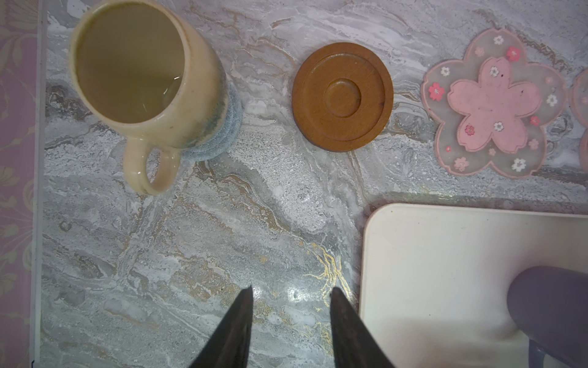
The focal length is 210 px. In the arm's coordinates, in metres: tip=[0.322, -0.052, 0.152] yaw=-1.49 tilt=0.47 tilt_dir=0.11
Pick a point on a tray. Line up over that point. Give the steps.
Tray: at (446, 254)
Where the gripper would land: (291, 229)
Gap right in the image ≈ 0.173 m
Gap up in the image ≈ -0.027 m
Image right, in the arm's axes = (cos(yaw), sin(yaw)) = (cos(-1.49), sin(-1.49)) = (0.081, -0.997)
Image up, in the arm's axes = (-sin(yaw), cos(yaw)) = (0.997, 0.081)
Move = gap right × image right + gap up × image up = 0.173 × (0.081, -0.997) + (-0.027) × (0.997, 0.081) = (-0.013, -0.175) m
Goal = tip + move = (0.322, -0.052) + (-0.013, -0.175) = (0.309, -0.227) m
Length of the move = √((-0.013)² + (-0.175)²) = 0.175 m
Lined up already (within 0.02 m)? 0.175 ≥ 0.02, so no
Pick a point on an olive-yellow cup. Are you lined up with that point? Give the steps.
Olive-yellow cup: at (133, 70)
Where the gripper would land: (291, 229)
Gap right in the image ≈ -0.137 m
Gap up in the image ≈ 0.142 m
Image right, in the arm's axes = (cos(yaw), sin(yaw)) = (cos(-1.49), sin(-1.49)) = (0.081, -0.997)
Image up, in the arm's axes = (-sin(yaw), cos(yaw)) = (0.997, 0.081)
Move = gap right × image right + gap up × image up = -0.137 × (0.081, -0.997) + 0.142 × (0.997, 0.081) = (0.130, 0.148) m
Goal = tip + move = (0.322, -0.052) + (0.130, 0.148) = (0.452, 0.096) m
Length of the move = √(0.130² + 0.148²) = 0.197 m
Lined up (within 0.02 m)? 0.197 ≥ 0.02, so no
